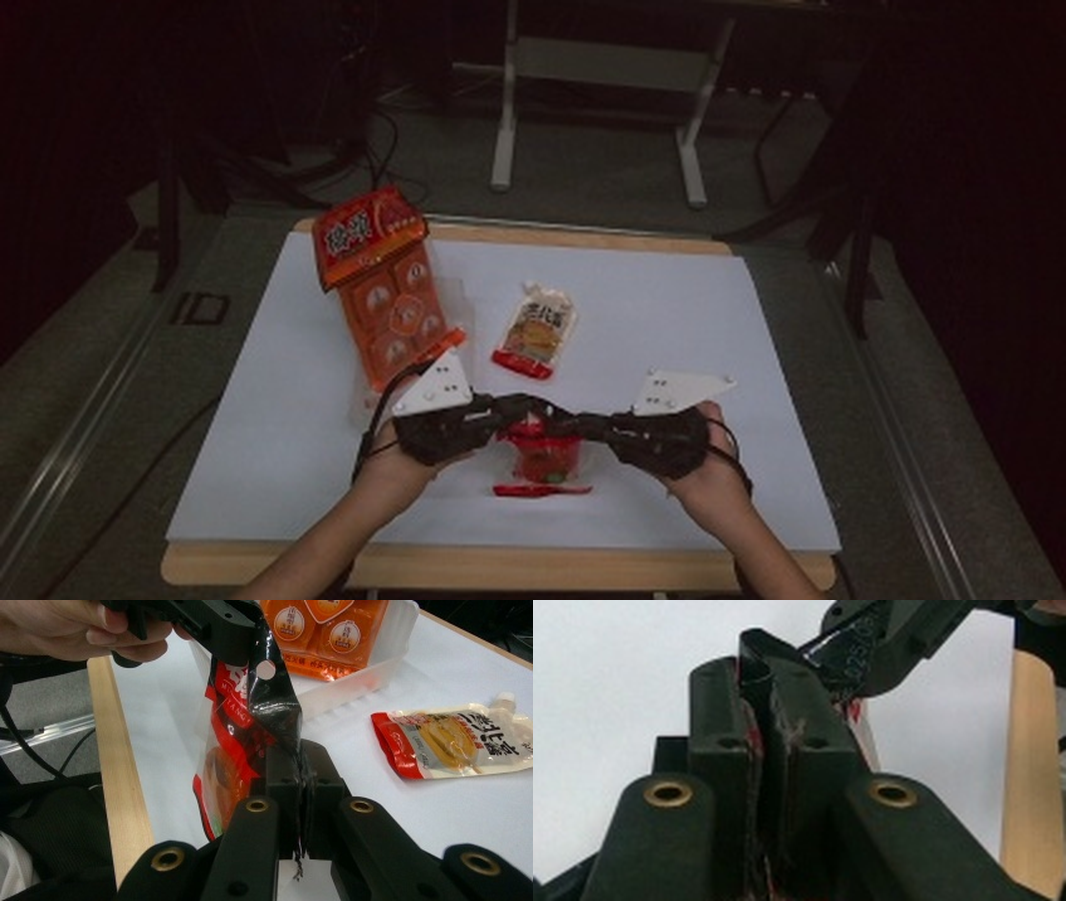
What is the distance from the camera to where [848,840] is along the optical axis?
0.242 feet

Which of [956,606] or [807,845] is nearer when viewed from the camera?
[807,845]

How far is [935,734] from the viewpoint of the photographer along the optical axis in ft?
1.214

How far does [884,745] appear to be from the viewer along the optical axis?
1.164 ft

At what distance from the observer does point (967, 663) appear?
0.435 metres

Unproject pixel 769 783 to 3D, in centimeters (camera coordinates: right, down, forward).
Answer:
(-0.5, 0.5, 9.1)

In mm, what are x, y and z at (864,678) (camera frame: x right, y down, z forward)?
(16, -19, 147)

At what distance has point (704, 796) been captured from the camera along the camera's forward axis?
7.2 cm

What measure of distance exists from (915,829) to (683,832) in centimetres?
2.7

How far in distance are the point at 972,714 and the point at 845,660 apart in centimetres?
26.4

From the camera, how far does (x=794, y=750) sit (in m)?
0.079

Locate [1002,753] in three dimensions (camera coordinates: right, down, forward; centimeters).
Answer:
(12.0, 0.0, 36.7)

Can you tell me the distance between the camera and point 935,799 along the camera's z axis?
0.076 meters

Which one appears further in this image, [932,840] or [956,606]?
[956,606]

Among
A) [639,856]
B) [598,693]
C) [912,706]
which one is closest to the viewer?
[639,856]

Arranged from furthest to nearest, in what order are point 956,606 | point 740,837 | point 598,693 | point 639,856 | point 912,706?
point 912,706
point 598,693
point 956,606
point 740,837
point 639,856

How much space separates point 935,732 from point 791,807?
30.2cm

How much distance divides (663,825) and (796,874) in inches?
1.07

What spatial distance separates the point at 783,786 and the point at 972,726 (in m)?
0.320

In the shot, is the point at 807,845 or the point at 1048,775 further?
the point at 1048,775

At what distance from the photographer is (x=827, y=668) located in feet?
0.477

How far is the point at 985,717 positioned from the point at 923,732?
50 mm

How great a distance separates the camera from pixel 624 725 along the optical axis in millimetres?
326
